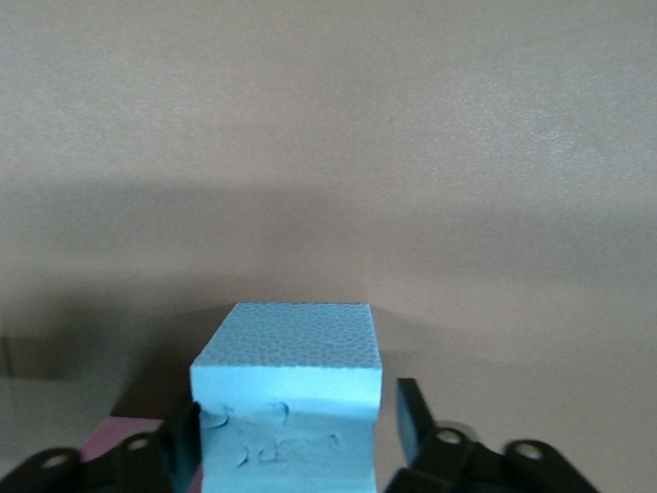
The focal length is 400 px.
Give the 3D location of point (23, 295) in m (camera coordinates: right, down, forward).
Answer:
(-0.143, 0.022, 0.182)

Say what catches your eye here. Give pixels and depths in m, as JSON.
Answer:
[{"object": "light blue foam cube", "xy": [284, 390], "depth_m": 0.117}]

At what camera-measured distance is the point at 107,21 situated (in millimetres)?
160

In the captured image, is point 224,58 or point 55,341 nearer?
point 224,58

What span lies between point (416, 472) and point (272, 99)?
14.2cm

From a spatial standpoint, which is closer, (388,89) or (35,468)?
(35,468)

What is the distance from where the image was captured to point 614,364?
181mm

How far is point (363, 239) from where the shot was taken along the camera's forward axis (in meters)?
0.173

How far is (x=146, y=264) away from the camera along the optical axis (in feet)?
0.581

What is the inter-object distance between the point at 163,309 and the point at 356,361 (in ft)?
0.340

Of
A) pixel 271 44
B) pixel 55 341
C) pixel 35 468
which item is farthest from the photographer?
pixel 55 341

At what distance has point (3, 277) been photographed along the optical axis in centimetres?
18.1

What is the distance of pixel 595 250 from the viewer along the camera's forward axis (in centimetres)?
17.2

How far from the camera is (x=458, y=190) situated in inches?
6.64

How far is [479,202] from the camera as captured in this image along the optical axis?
16.9cm

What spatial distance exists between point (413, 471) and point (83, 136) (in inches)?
6.98

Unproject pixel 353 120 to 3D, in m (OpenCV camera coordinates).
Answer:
(0.009, -0.053, 0.164)

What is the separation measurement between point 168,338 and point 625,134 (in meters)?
0.217
